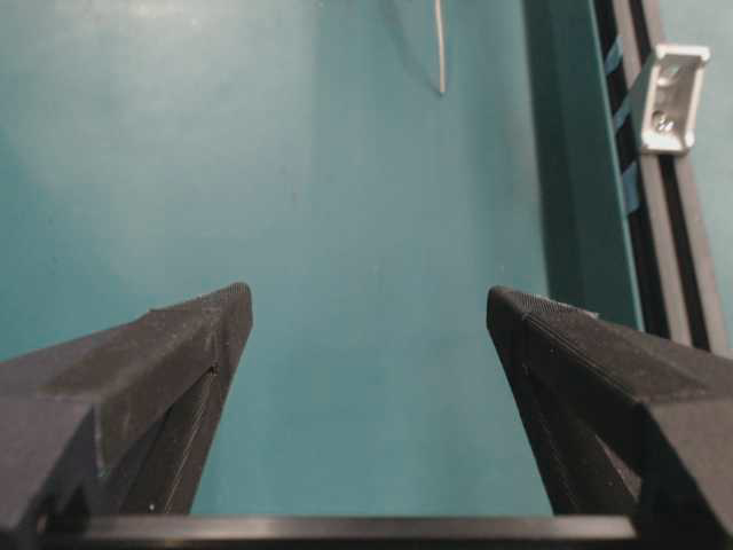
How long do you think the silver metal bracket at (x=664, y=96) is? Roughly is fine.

4 centimeters.

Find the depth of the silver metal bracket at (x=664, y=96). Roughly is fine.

That's 28 centimeters.

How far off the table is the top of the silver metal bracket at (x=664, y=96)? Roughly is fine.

Its top is 6 centimeters up.

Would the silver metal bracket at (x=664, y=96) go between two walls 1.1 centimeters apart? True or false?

false

